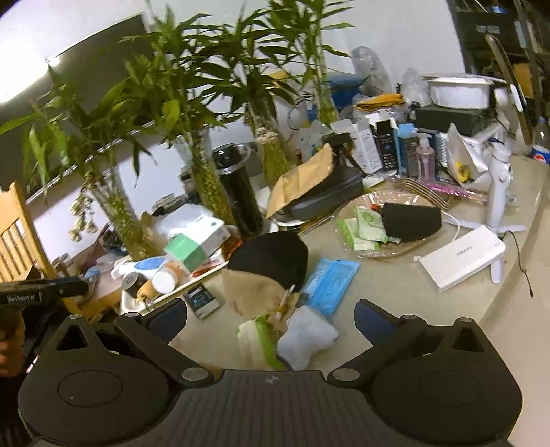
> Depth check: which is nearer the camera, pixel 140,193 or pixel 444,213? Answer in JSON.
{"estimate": "pixel 444,213"}
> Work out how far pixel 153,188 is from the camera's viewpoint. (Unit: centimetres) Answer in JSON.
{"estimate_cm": 110.9}
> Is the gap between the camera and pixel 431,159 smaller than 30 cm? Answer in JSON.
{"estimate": false}
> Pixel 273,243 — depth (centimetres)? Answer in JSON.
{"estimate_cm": 41.8}
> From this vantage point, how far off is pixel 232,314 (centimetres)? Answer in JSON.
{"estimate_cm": 45.3}
